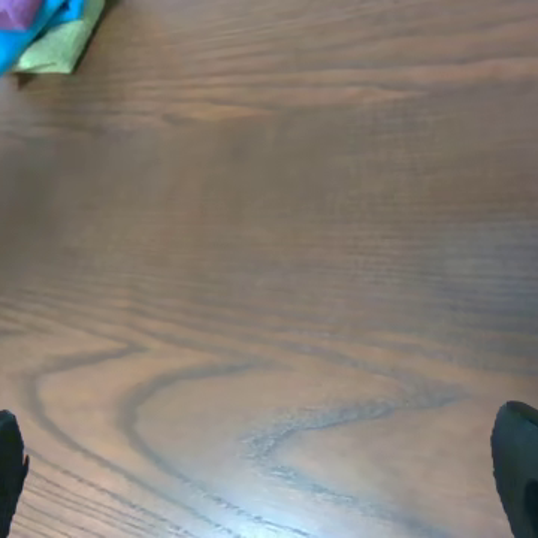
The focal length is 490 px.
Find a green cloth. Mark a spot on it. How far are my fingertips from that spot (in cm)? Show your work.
Where the fingertips would meet: at (245, 445), depth ≈ 9.5 cm
Green cloth: at (53, 53), depth ≈ 47.5 cm
Ahead = object depth − fingertip depth = 47.5 − 9.5 = 38.0 cm
Right of the fingertips ≈ -19.1 cm
Down from the fingertips ≈ -24.6 cm
Straight-line distance = √(ahead² + right² + down²) = √(38.0² + (-19.1)² + (-24.6)²) = 49.1 cm
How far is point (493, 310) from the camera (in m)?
0.236
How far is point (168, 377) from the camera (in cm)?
30.4
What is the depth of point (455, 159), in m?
0.274
